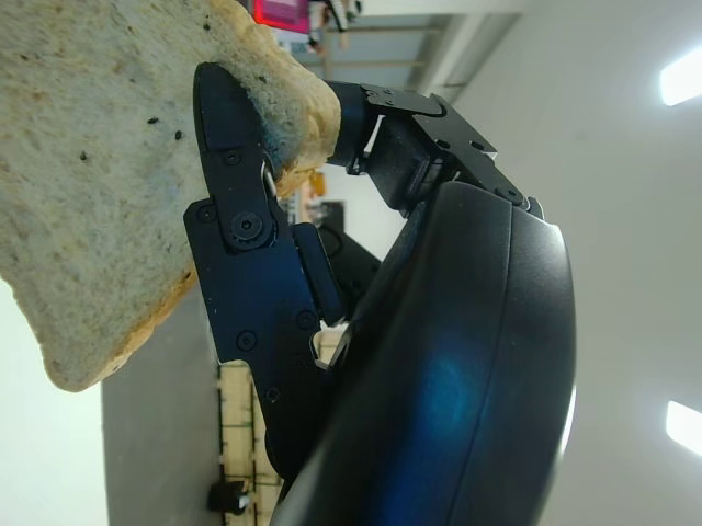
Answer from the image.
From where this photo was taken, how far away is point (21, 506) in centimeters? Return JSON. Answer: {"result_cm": 36.6}
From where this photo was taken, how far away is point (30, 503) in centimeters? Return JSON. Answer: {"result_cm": 37.8}
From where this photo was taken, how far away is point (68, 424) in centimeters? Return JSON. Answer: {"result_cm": 44.9}
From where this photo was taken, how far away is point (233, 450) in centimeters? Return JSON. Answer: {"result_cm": 259.5}
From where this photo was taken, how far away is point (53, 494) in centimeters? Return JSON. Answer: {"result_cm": 41.4}
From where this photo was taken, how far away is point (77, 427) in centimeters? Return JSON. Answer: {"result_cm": 46.4}
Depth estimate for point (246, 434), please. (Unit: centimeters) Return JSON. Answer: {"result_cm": 259.3}
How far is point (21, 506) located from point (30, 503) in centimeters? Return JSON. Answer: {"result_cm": 1.2}
